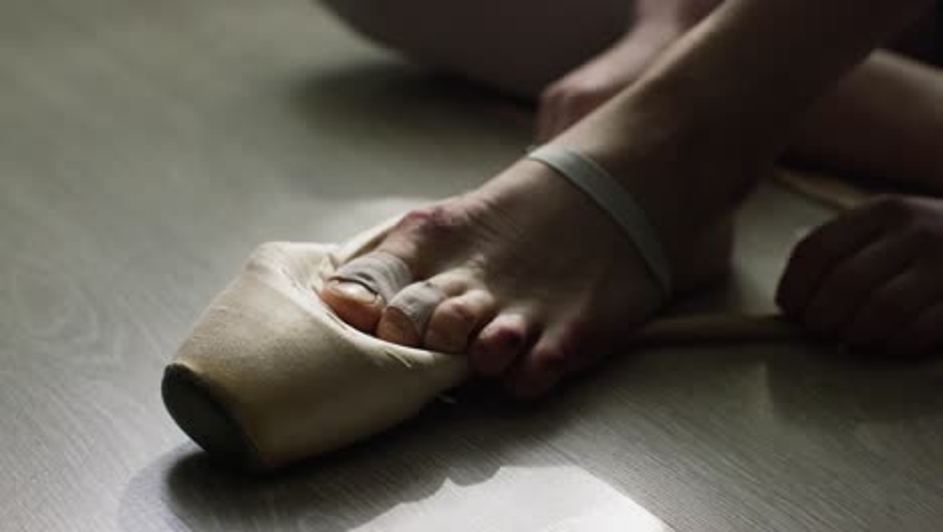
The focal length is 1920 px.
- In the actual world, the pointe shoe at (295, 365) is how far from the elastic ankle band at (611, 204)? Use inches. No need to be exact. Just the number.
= 7
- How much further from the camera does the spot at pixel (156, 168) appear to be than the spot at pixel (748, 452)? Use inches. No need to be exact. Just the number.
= 11
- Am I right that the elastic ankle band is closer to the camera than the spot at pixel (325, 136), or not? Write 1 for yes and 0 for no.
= 1
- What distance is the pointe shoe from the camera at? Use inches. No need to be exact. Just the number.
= 30
